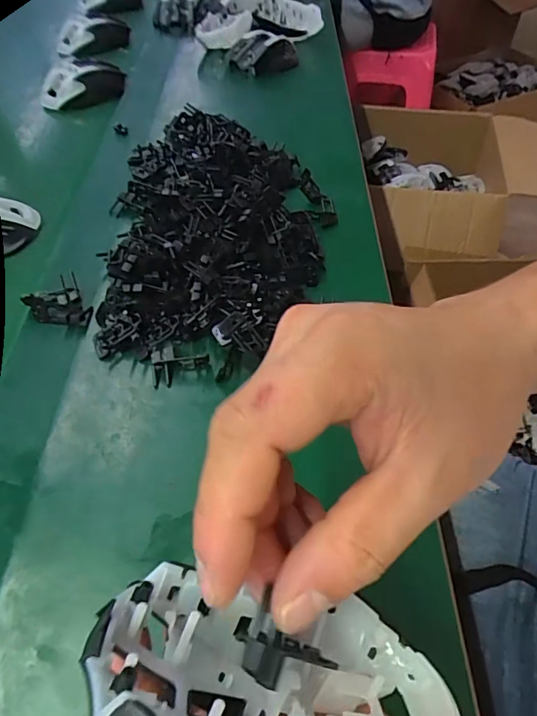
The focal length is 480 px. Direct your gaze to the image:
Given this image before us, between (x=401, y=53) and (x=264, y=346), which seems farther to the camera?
(x=401, y=53)

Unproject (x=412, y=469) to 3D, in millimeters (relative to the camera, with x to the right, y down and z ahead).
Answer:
(46, 36, 155)

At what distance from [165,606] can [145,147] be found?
18.93 inches

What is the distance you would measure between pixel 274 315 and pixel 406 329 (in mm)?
224

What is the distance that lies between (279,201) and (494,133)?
3.374ft

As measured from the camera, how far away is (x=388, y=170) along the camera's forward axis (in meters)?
1.181

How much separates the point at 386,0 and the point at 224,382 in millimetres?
1242

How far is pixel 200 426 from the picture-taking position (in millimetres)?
327

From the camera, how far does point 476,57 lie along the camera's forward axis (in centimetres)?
181.2

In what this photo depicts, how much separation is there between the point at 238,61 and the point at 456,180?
0.799 metres

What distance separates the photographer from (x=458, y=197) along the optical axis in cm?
102.6

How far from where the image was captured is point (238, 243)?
0.422 m

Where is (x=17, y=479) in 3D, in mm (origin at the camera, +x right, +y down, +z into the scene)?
(-155, 75, 299)

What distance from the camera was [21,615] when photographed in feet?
0.833

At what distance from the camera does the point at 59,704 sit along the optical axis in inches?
9.08

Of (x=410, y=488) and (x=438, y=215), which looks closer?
(x=410, y=488)

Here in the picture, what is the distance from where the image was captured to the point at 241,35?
2.130ft

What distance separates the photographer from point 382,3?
1.176 meters

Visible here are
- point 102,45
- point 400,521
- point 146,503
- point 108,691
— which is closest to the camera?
point 108,691

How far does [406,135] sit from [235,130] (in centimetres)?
85.2

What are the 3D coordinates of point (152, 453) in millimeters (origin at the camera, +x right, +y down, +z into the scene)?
(-76, 63, 317)

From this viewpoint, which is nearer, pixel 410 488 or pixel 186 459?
pixel 410 488

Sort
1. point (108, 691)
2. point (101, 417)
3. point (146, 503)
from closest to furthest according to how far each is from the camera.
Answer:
point (108, 691) < point (146, 503) < point (101, 417)
